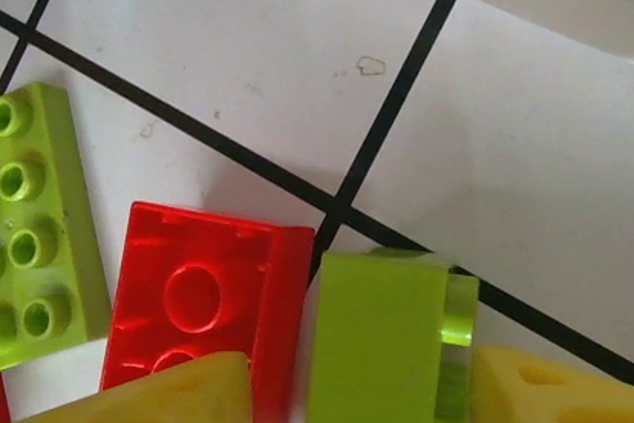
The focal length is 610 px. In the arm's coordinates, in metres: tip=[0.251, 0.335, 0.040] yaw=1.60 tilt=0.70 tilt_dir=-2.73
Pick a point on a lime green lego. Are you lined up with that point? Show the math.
Lime green lego: pixel (29, 267)
Spot straight below the gripper: (357, 381)
Offset right in the picture ≈ -0.079 m
Offset up in the picture ≈ 0.019 m
Picture right, in the arm's axes = (cos(yaw), sin(yaw)) = (cos(1.60), sin(1.60)) = (-0.029, 1.000)
Picture up, in the arm's axes = (-sin(yaw), cos(yaw)) = (-1.000, -0.029)
Move = offset right · picture right + offset up · picture up = -0.079 · (-0.029, 1.000) + 0.019 · (-1.000, -0.029) = (-0.017, -0.080) m
Goal = tip + move = (0.251, 0.335) + (-0.017, -0.080) = (0.234, 0.255) m
Length of the move = √((-0.017)² + (-0.080)²) = 0.082 m
Lined up (within 0.02 m)? 0.082 ≥ 0.02, so no
